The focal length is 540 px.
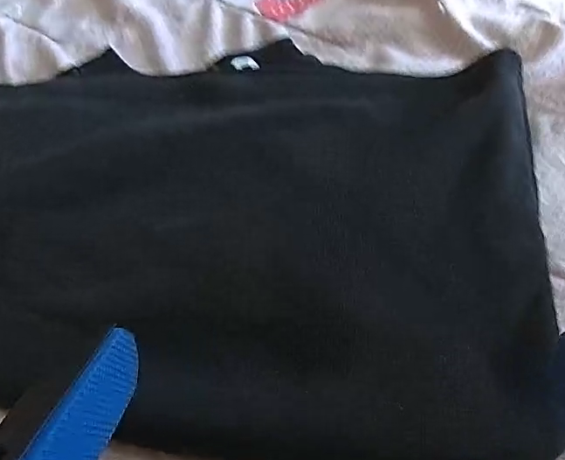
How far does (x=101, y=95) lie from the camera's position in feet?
1.098

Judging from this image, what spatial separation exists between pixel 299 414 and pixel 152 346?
0.064 m

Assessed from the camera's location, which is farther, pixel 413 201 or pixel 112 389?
pixel 413 201

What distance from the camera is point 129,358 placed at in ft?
0.373

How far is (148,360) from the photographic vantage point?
0.665ft

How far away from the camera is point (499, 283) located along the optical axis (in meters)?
0.195

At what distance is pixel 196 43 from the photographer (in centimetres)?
38.5

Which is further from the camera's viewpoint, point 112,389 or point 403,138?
point 403,138

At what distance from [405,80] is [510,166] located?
0.090 metres

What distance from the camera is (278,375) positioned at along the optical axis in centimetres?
19.2

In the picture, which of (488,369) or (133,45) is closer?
(488,369)

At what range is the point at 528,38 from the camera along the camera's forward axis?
0.309 m

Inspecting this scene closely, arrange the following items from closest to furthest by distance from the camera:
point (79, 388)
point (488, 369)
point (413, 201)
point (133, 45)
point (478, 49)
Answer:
point (79, 388)
point (488, 369)
point (413, 201)
point (478, 49)
point (133, 45)

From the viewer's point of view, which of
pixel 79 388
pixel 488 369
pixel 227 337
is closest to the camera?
pixel 79 388

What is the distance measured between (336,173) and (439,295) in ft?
0.258

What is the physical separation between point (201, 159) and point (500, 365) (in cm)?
17.1

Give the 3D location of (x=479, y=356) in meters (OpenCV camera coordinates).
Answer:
(0.068, 0.045, 0.175)

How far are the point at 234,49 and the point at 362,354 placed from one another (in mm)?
258

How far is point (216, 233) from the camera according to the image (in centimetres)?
23.4

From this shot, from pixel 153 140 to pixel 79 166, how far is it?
43mm

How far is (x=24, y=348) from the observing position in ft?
0.710

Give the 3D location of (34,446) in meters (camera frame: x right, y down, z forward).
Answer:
(-0.039, 0.034, 0.072)

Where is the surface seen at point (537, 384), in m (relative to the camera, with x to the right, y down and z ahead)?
(0.084, 0.054, 0.160)
